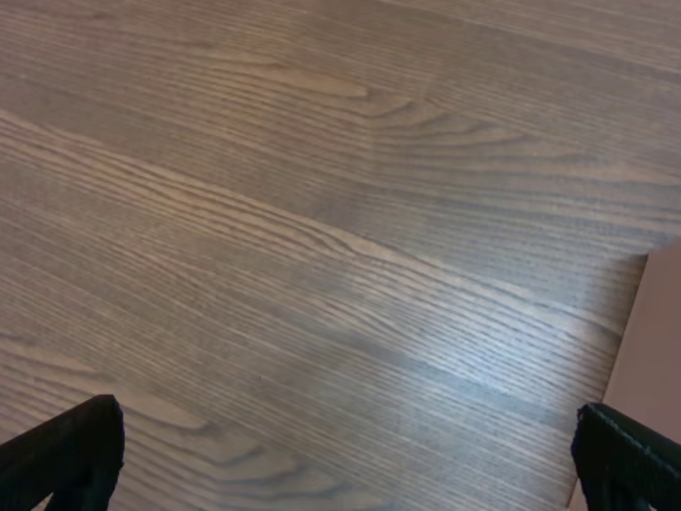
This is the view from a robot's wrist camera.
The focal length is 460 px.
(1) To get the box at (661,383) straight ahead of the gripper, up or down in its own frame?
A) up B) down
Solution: B) down
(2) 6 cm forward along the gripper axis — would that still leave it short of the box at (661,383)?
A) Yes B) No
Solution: A) Yes
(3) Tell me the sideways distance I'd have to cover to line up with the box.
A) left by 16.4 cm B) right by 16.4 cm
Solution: B) right by 16.4 cm
